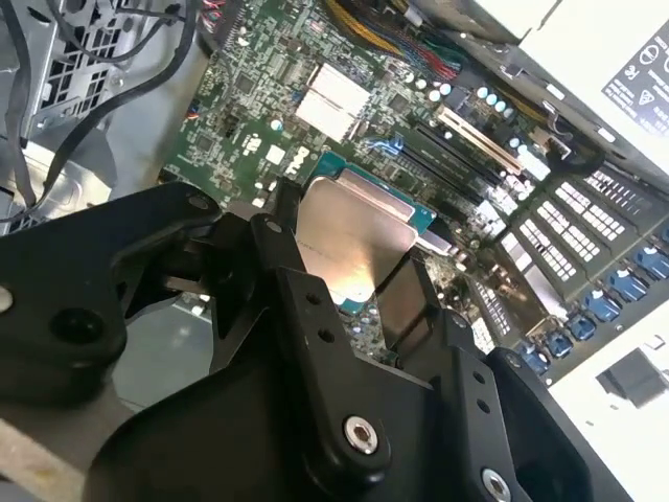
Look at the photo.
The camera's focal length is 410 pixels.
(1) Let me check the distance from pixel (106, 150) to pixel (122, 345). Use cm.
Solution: approximately 27.4 centimeters
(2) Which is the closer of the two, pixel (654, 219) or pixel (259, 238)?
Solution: pixel (259, 238)
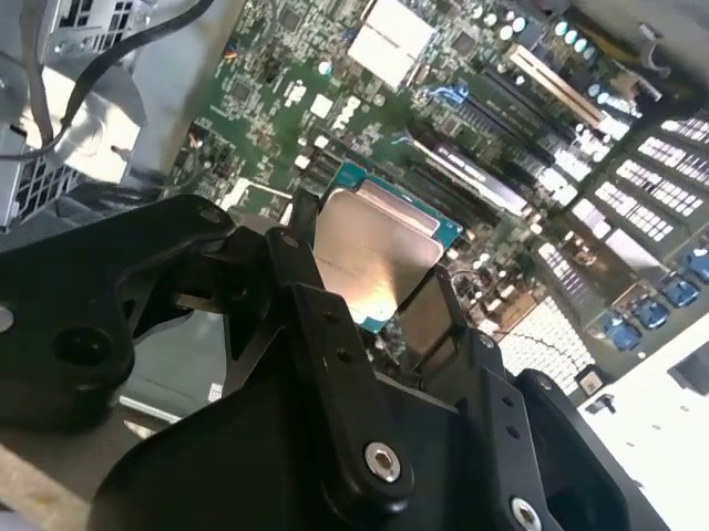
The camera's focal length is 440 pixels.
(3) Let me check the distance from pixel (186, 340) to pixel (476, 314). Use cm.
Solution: approximately 24.8 centimeters
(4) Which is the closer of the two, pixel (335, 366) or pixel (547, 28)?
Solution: pixel (335, 366)
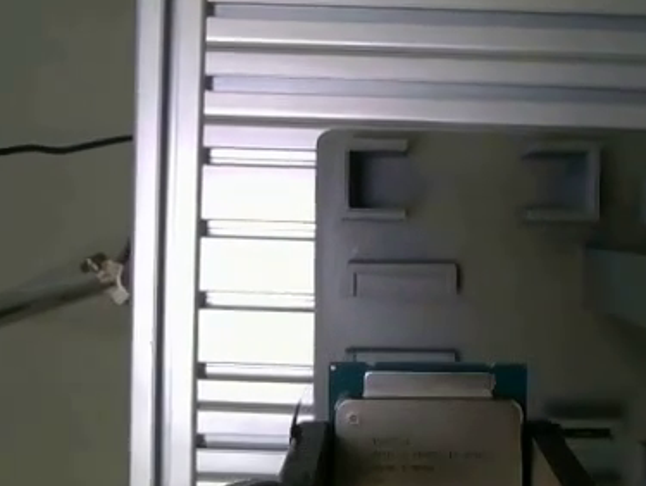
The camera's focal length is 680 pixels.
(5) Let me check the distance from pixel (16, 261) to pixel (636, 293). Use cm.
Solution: approximately 120.3 centimeters
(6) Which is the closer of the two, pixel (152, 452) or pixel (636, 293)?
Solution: pixel (636, 293)
